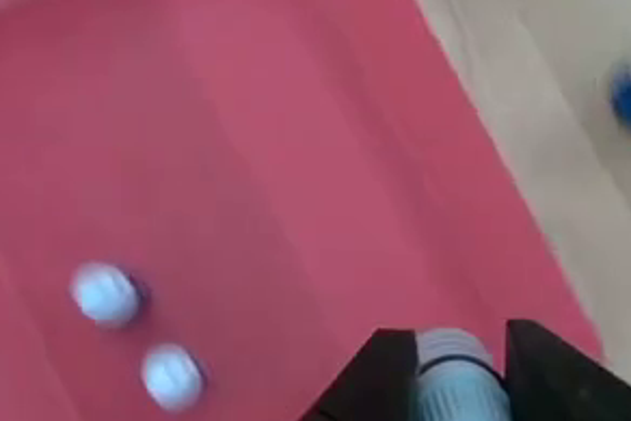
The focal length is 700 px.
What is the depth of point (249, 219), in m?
0.284
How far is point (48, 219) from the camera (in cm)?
27.2
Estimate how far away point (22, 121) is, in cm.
27.6
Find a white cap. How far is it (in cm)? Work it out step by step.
Position in the image: (169, 365)
Edge pixels: (156, 346), (187, 408)
Size in pixels = sqrt((187 - 156)**2 + (408 - 346)**2) = 69 px
True size ~ 2.6 cm
Depth = focal length * true size / size in pixels = 700 * 2.6 / 69 = 26.4 cm
